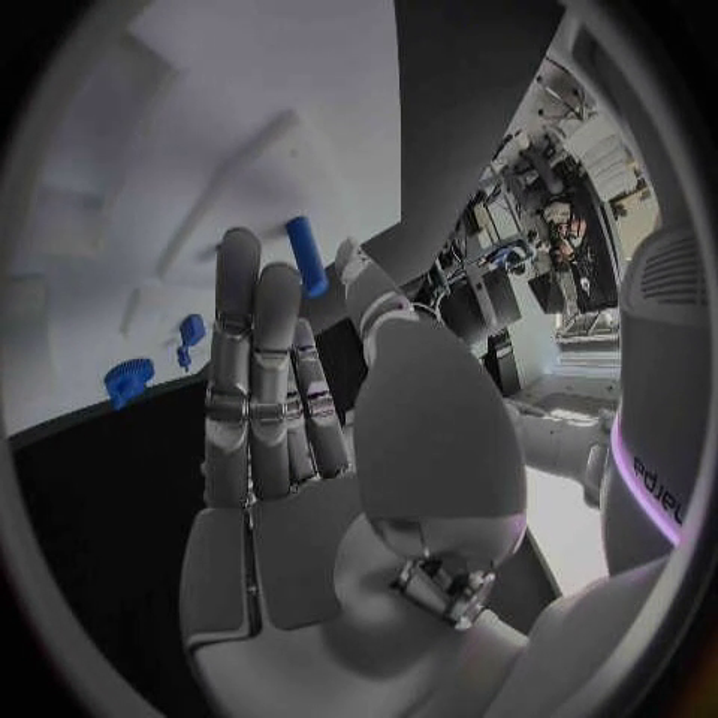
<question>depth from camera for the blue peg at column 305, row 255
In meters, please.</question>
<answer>0.116 m.</answer>
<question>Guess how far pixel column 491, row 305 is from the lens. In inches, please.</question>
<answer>40.3 in.</answer>
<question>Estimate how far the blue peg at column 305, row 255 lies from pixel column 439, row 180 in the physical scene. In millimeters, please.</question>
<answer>148 mm.</answer>
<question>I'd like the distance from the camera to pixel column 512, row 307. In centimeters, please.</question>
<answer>102.0 cm.</answer>
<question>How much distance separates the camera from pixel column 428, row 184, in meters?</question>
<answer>0.159 m.</answer>
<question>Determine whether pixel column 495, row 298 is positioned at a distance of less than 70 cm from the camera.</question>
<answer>No.</answer>
